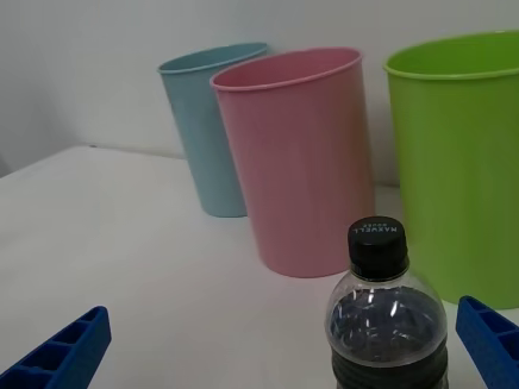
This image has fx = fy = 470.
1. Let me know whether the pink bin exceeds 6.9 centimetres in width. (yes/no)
yes
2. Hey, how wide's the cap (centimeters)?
2.9
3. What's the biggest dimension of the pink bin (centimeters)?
26.7
